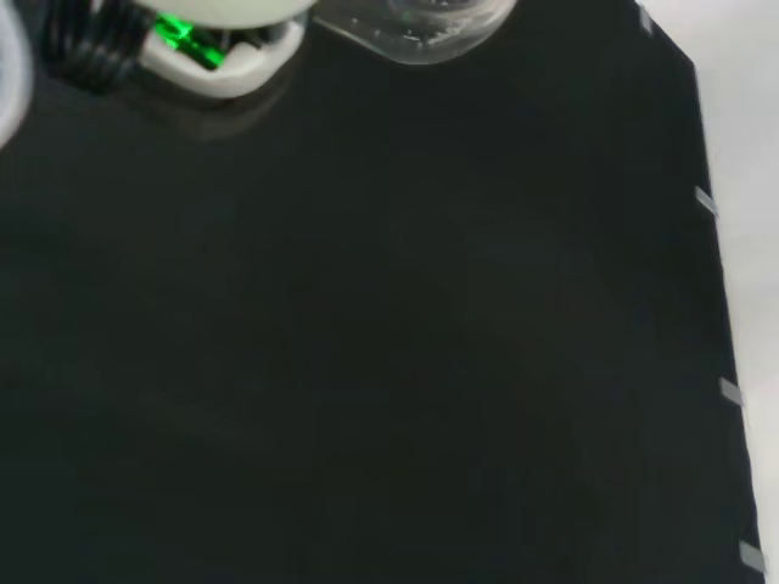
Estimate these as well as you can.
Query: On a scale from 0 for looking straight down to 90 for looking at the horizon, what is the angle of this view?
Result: 47 degrees
